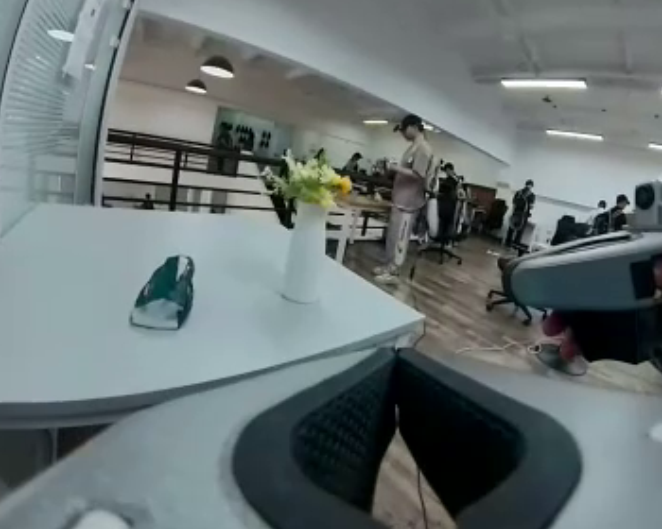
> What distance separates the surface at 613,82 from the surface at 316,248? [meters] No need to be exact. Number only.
5.3
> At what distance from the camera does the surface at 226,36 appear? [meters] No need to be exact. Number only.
2.3
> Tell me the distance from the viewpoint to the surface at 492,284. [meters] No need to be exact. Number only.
3.3
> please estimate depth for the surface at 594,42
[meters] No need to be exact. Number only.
2.0
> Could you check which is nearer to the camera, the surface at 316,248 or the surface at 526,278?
surface at 526,278
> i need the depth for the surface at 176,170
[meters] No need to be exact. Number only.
2.8
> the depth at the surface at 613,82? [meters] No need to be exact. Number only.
2.4
